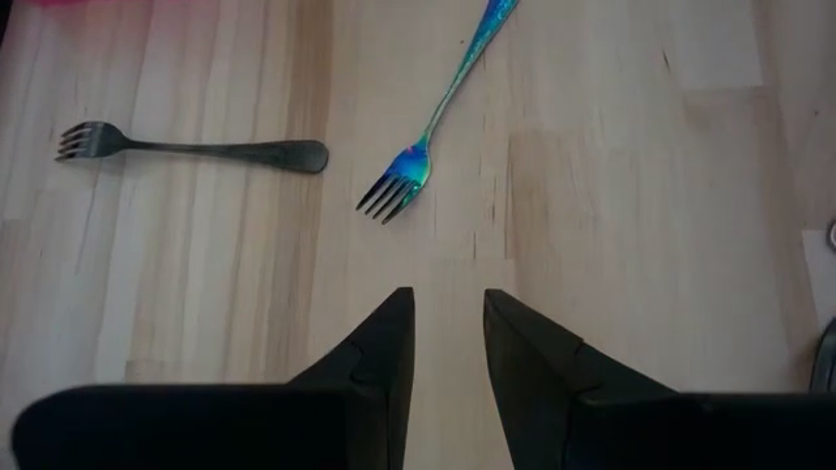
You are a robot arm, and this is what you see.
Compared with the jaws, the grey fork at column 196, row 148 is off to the left.
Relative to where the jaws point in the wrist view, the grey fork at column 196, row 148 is 2 centimetres up.
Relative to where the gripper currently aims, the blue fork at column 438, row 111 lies 0 centimetres to the left and 4 centimetres up.
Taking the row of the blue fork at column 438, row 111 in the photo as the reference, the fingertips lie below it.
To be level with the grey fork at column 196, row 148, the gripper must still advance 18 centimetres.
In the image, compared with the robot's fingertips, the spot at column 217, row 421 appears lower.
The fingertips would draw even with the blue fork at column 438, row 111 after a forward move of 17 centimetres.
